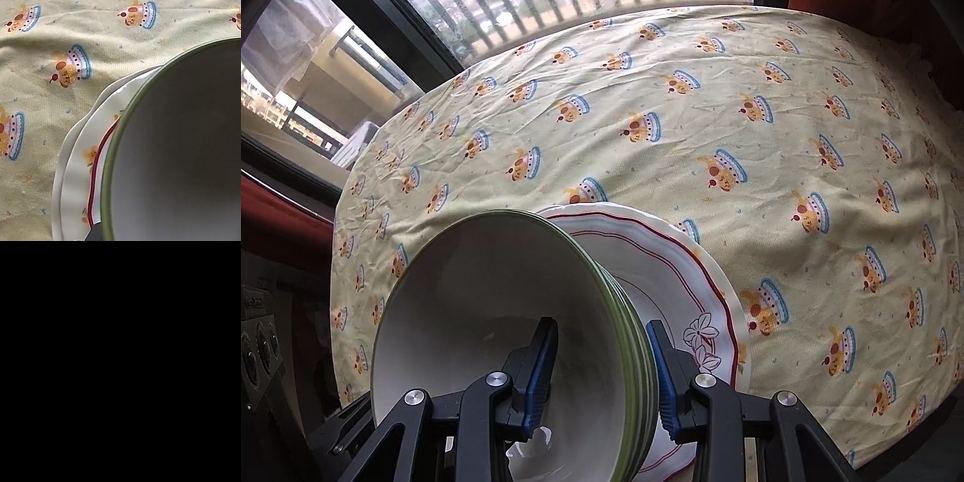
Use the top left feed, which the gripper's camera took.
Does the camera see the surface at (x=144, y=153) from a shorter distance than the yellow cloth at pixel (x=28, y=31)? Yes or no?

yes

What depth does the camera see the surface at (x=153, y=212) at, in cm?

The estimated depth of the surface at (x=153, y=212) from the camera is 9.0 cm.

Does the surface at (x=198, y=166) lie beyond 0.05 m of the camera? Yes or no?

yes

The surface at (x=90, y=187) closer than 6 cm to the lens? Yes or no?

no

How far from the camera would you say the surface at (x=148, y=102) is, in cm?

The distance between the lens and the surface at (x=148, y=102) is 8.5 cm.

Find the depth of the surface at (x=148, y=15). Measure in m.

The depth of the surface at (x=148, y=15) is 0.231 m.

